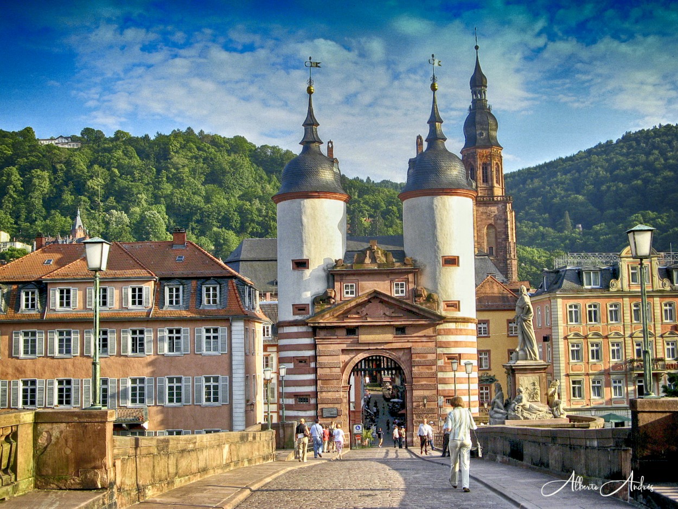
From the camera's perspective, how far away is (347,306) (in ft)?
168

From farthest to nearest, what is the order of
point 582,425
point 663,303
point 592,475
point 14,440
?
point 663,303 > point 582,425 > point 592,475 > point 14,440

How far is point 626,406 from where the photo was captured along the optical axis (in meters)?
66.9

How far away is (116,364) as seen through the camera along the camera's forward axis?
167 ft

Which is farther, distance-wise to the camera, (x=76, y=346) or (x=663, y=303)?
(x=663, y=303)

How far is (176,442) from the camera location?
61.1 feet

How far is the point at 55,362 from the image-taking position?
51.0 m

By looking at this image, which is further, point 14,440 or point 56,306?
point 56,306

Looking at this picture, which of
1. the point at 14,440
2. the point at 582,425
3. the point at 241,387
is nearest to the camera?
the point at 14,440

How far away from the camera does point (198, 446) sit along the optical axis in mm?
20531

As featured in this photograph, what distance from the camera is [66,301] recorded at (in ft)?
169

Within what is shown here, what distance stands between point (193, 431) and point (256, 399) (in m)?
5.65

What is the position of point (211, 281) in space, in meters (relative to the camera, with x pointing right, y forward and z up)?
(-7.09, 52.09, -1.53)

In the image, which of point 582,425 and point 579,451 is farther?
point 582,425

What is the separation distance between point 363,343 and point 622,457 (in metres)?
36.7

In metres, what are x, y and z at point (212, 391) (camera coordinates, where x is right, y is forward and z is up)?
(-6.86, 50.56, -7.41)

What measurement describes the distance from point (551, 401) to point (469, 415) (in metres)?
19.3

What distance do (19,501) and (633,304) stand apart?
6094cm

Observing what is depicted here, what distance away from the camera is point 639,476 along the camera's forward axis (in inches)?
554

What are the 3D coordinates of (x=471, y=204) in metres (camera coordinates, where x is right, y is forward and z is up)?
(7.89, 55.59, 2.95)

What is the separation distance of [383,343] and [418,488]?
32.6 meters

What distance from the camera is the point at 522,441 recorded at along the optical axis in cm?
2386

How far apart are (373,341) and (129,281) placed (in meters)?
13.9
